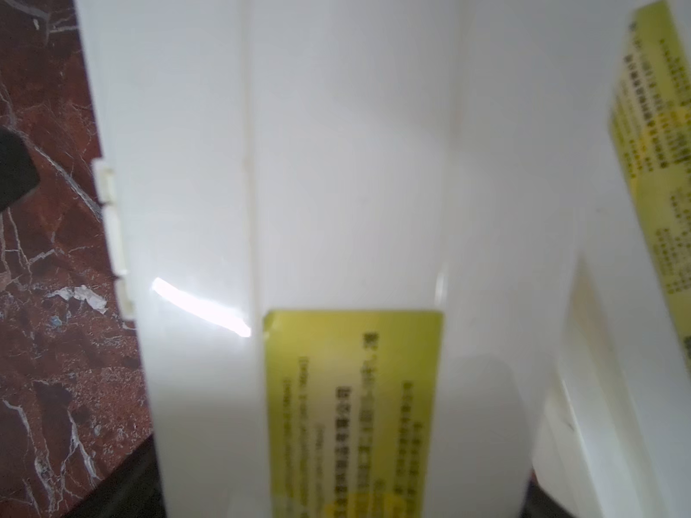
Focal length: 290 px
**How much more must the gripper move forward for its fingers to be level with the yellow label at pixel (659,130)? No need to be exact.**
5 cm

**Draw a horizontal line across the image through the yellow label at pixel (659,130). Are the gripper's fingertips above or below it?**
below

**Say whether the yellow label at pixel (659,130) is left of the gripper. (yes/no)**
no

